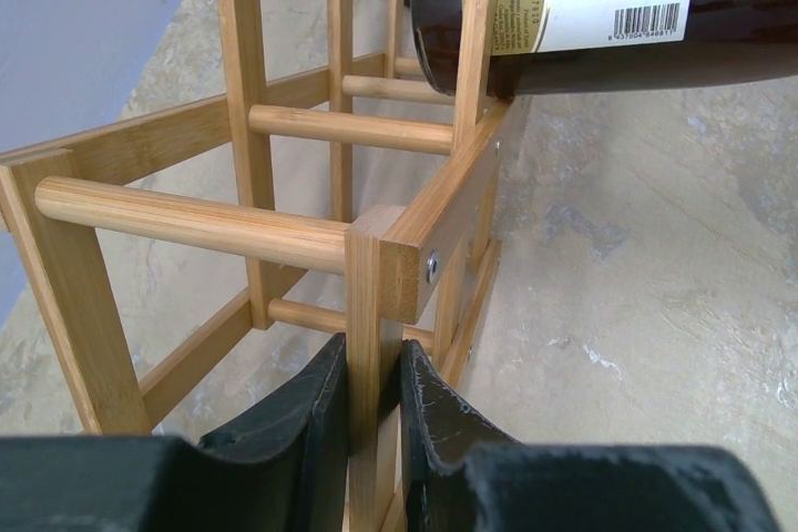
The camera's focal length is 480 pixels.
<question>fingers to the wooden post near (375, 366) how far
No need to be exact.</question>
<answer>3 centimetres.</answer>
